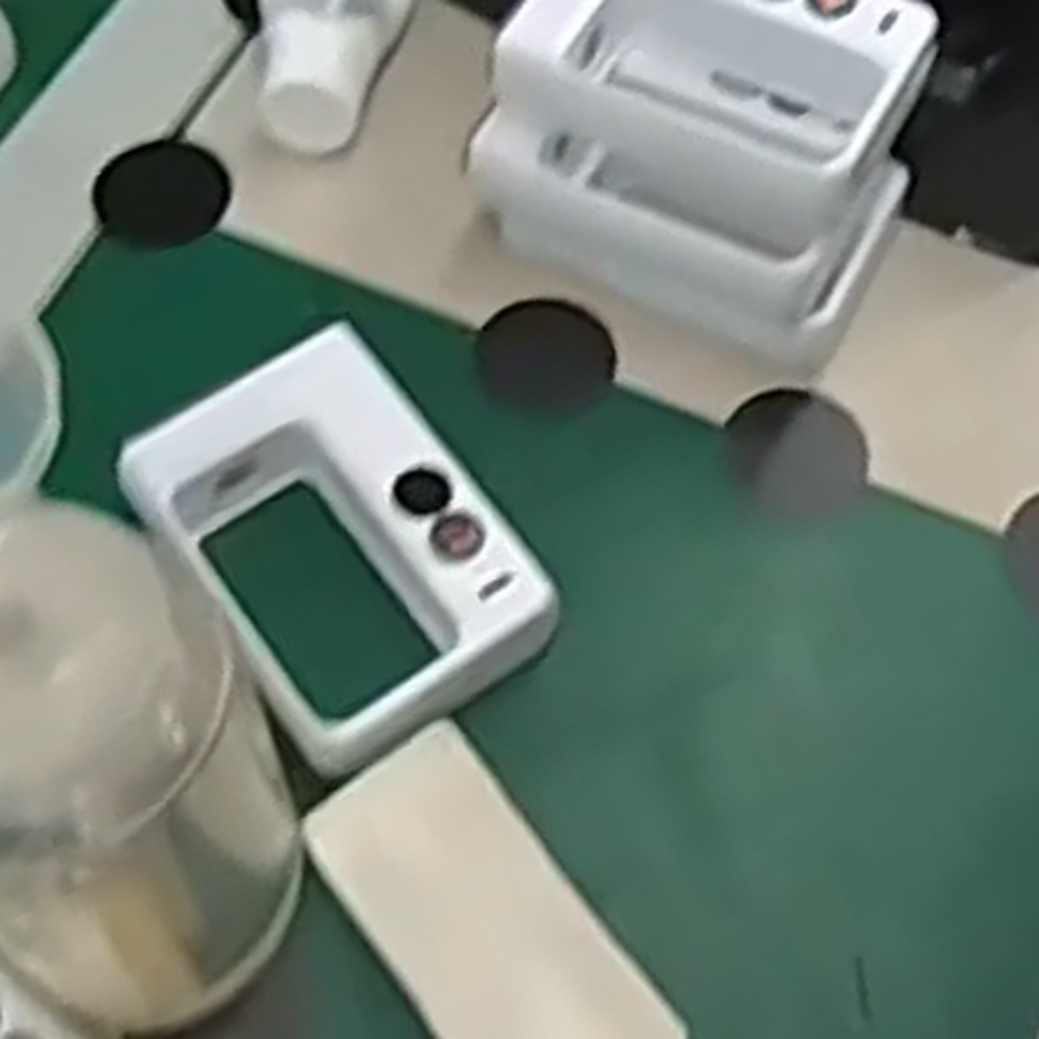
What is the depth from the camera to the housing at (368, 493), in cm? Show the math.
Edges: (231, 381), (457, 710)
Physical size across the line of sight ≈ 9.6 cm
Size in the image = √((457 - 231)² + (710 - 381)²) = 399 px
Focal length ≈ 1730 px
Depth = focal length × physical size / size in the image = 1730 × 9.6 / 399 = 41.6 cm
